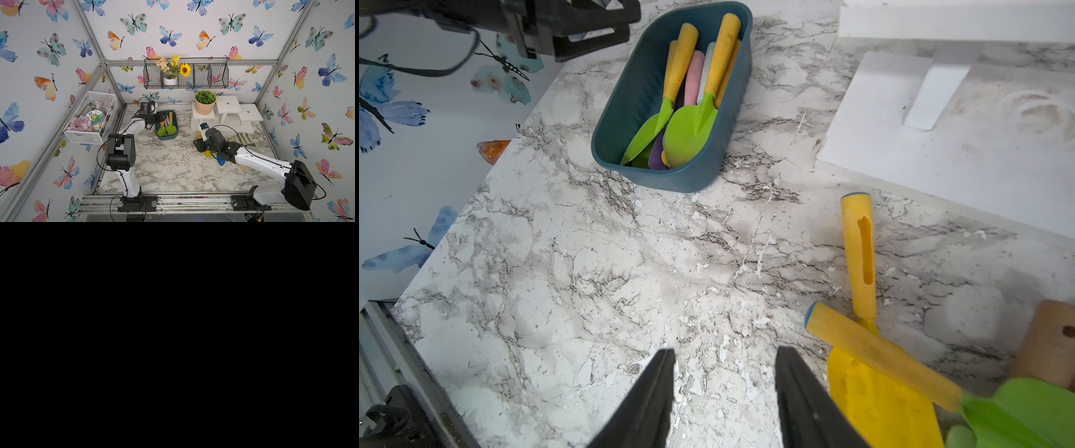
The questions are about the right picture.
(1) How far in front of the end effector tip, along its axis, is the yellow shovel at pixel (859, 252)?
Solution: Approx. 12.0 centimetres
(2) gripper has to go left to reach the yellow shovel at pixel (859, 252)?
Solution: No
